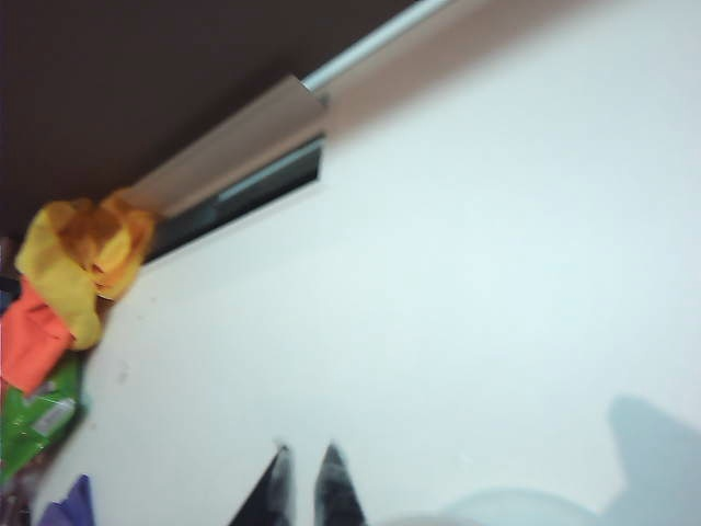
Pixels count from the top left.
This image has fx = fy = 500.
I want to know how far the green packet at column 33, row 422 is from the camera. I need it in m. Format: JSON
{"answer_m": 0.604}
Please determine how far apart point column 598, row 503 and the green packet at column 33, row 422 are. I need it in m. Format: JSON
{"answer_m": 0.632}
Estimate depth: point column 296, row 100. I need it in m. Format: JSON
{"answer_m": 0.517}
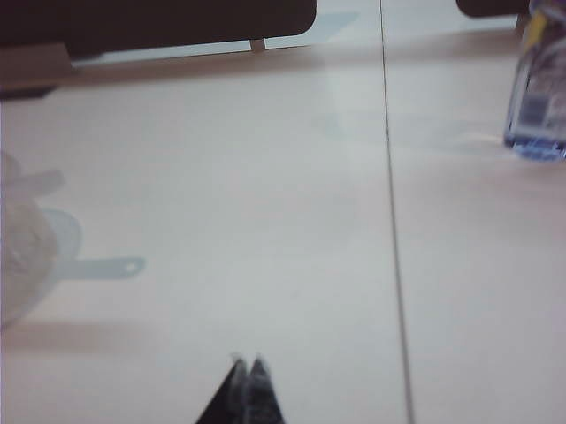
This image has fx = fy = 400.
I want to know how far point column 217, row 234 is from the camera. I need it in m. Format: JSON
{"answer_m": 0.316}
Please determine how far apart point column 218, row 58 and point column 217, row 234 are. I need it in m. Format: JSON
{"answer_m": 0.445}
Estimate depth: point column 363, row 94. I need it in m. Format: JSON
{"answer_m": 0.480}
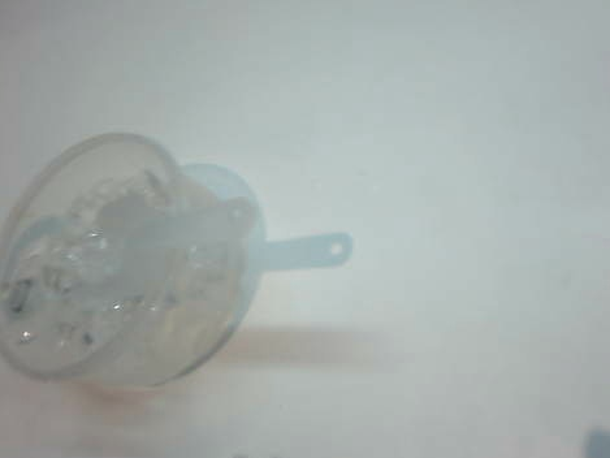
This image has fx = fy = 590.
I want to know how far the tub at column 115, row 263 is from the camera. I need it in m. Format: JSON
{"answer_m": 0.350}
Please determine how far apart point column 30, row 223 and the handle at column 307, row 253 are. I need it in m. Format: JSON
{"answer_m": 0.188}
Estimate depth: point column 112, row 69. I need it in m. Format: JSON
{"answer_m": 0.544}
